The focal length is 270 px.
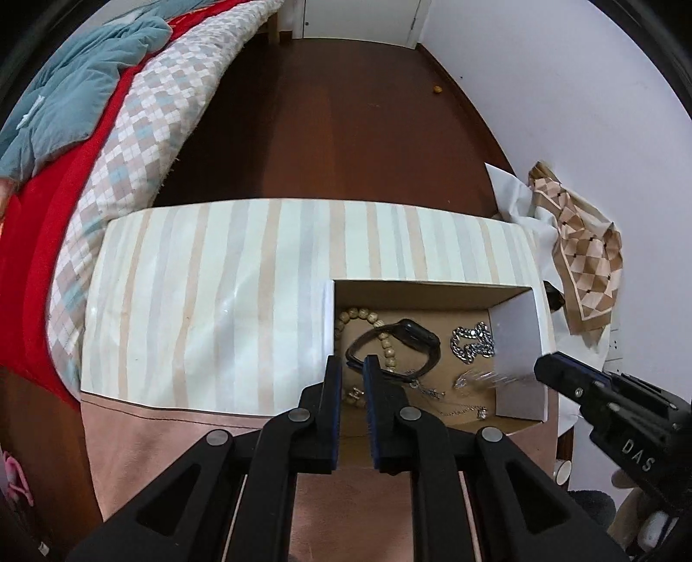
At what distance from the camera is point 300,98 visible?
3.157 ft

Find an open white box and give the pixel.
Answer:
[431,288]

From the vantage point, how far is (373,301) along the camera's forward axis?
215mm

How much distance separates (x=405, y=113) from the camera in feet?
3.343

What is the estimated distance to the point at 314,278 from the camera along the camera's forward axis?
0.797ft

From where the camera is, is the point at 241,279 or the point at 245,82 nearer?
the point at 241,279

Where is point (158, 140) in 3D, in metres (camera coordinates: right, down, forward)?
(-0.293, -0.236, 0.279)

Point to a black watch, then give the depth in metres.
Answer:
(415, 335), 0.205 metres

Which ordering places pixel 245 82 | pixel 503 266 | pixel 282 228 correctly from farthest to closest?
pixel 245 82, pixel 503 266, pixel 282 228

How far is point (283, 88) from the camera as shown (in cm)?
98.2

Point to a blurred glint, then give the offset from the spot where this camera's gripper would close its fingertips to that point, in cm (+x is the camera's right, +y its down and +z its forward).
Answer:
(492, 376), offset (14.9, 5.1, 10.4)

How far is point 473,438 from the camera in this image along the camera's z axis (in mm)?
70

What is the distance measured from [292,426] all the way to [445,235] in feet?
0.860

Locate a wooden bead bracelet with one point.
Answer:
(363, 316)

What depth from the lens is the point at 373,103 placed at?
1.009 meters

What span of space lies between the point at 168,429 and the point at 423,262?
0.984 ft

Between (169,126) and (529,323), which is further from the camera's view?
(169,126)

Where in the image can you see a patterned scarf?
(580, 259)

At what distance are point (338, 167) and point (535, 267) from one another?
74.6 centimetres

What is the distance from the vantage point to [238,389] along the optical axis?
0.670 feet

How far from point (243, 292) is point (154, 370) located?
0.391 feet

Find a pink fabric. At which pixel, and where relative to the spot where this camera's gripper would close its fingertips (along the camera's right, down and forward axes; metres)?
(172, 433), offset (-0.160, 0.093, 0.048)

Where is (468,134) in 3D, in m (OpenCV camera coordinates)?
(0.598, -0.791, 1.045)
